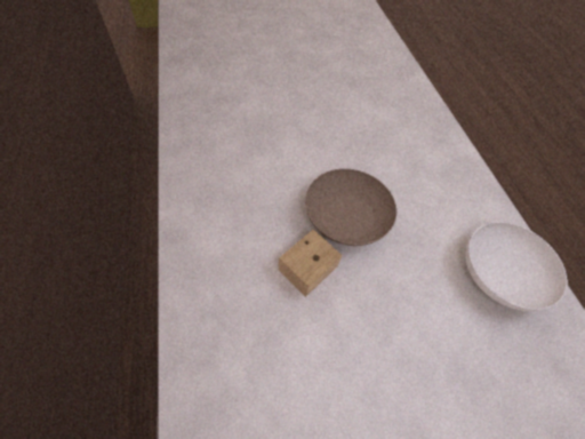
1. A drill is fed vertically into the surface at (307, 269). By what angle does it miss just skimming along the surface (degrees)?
90°.
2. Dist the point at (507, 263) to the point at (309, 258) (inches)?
11.8 inches.
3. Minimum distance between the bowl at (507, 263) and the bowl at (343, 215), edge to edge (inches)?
4.0 inches.
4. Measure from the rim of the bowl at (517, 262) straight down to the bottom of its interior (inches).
1.5 inches.
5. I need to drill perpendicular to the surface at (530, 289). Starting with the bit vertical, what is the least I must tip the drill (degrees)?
32°.
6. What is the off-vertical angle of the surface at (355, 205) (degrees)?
90°.
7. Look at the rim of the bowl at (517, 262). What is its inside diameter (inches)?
4.9 inches.
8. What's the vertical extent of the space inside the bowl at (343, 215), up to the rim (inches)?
1.2 inches.
